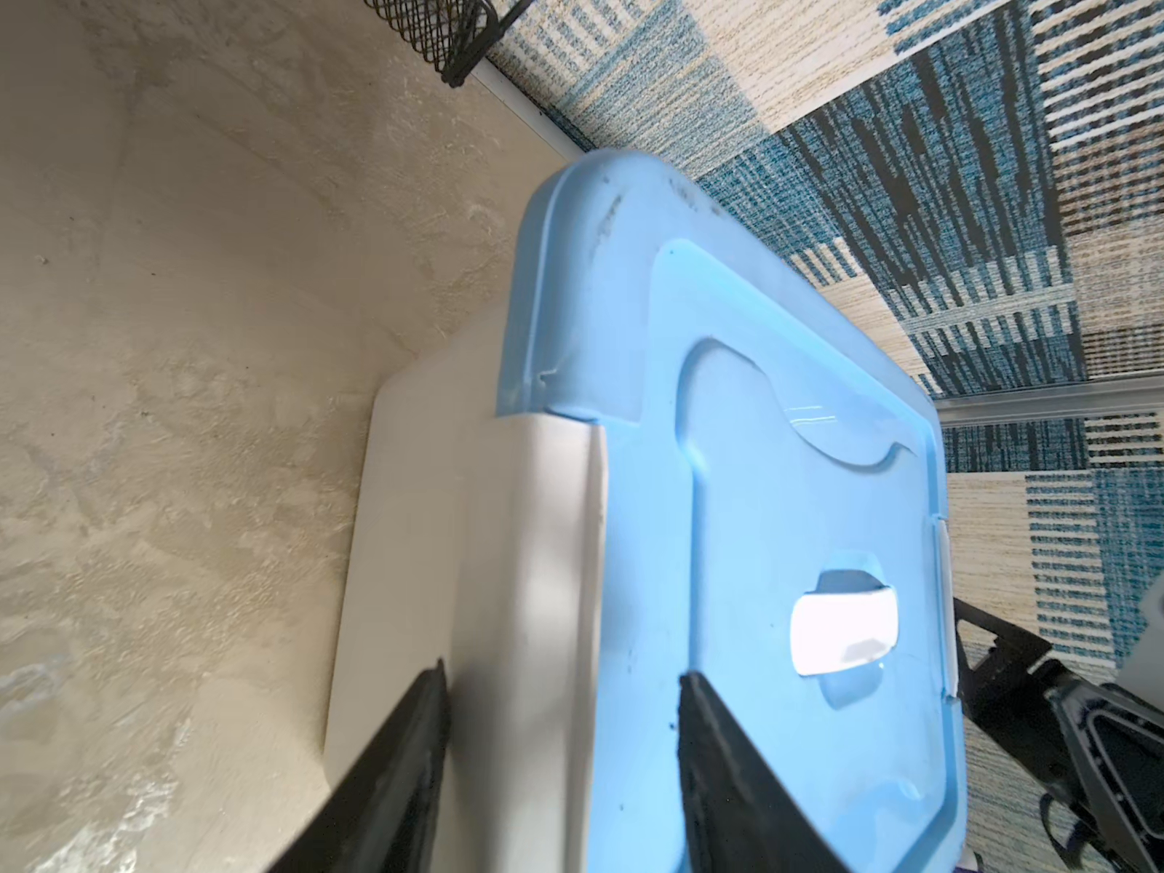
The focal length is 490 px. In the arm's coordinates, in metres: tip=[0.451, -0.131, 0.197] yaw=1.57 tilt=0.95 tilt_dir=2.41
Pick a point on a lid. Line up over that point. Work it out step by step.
Lid: at (778, 471)
Spot straight below the gripper: (560, 703)
Gap right in the picture ≈ 0.094 m
Gap up in the picture ≈ 0.047 m
Picture right, in the arm's axes = (cos(yaw), sin(yaw)) = (cos(1.57), sin(1.57)) = (0.001, 1.000)
Picture up, in the arm's axes = (-sin(yaw), cos(yaw)) = (-1.000, 0.001)
Move = gap right * picture right + gap up * picture up = 0.094 * (0.001, 1.000) + 0.047 * (-1.000, 0.001) = (-0.047, 0.094) m
Target = tip + move = (0.451, -0.131) + (-0.047, 0.094) = (0.404, -0.037) m
Distance to move = sqrt((-0.047)^2 + 0.094^2) = 0.105 m
Lined up before moving (within 0.02 m)? 0.105 >= 0.02, so no
